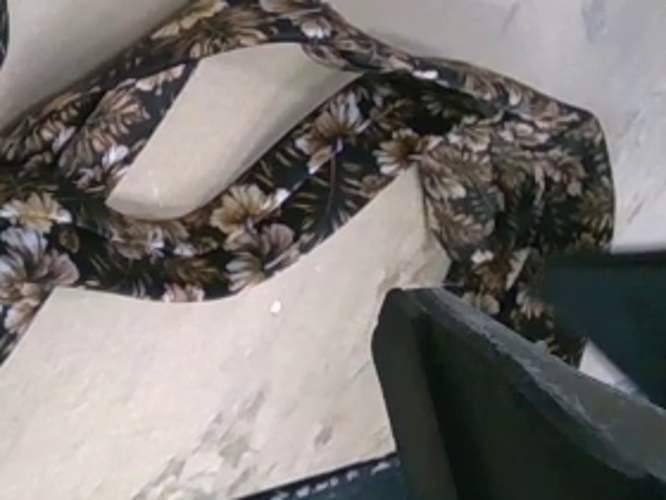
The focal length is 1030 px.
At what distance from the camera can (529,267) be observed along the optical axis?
0.462 m

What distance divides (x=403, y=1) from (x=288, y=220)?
9.7cm

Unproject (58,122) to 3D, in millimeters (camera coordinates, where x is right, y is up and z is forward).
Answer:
(-75, 35, 270)

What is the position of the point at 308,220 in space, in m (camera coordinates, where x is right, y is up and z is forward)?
(-0.010, 0.011, 0.354)

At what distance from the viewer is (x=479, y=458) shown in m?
0.129

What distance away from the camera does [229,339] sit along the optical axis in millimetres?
395

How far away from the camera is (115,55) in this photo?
0.282 meters

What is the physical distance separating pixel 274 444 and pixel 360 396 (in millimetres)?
60

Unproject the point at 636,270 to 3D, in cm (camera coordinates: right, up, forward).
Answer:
(11.1, -0.6, 41.2)

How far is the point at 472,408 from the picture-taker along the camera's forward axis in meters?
0.130

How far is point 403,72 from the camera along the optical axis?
0.353m

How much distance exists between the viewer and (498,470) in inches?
4.81

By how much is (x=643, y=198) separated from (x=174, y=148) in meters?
0.440

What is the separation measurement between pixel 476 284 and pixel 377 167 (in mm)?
137

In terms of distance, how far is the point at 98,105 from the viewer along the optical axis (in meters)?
0.276

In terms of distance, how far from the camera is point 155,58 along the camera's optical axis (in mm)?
283

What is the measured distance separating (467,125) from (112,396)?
16.2 cm
